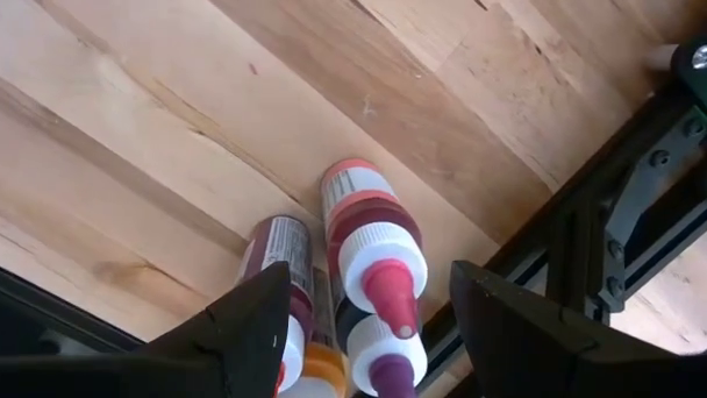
Prompt: Is the fingertip distance to the bottle near column 281, row 242 shorter than 200 millimeters?
a. No
b. Yes
Response: b

Prompt: Up or down in my own frame, to aim at the purple cap near column 390, row 371?
a. up
b. down
Response: b

Prompt: How far left or right of the fingertips is the black frame rail near column 622, row 219?
a. right 127 millimeters
b. left 127 millimeters
Response: a

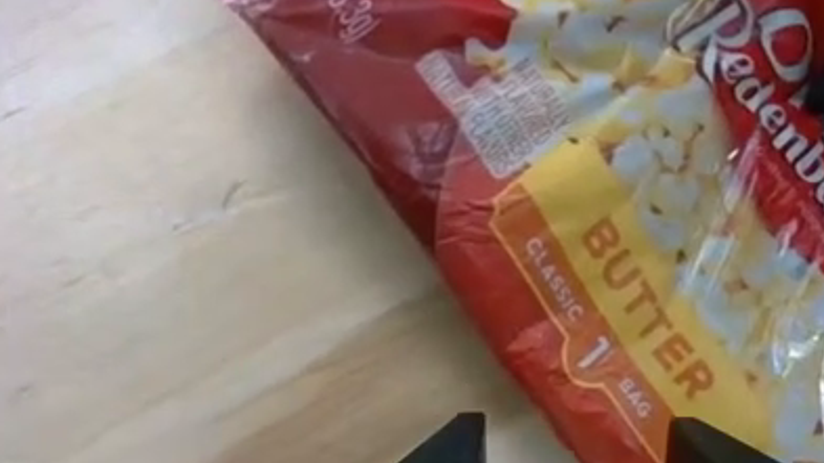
Prompt: Is the fingertip distance to the red popcorn packet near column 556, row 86 shorter than 30 millimeters?
a. Yes
b. No
Response: b

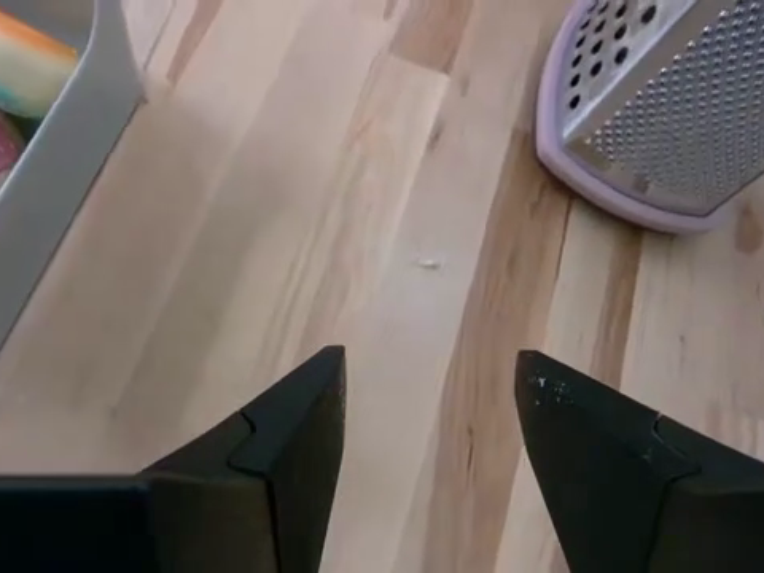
Prompt: Is the fingertip distance to the grater near column 693, row 86 shorter than 100 millimeters?
a. No
b. Yes
Response: a

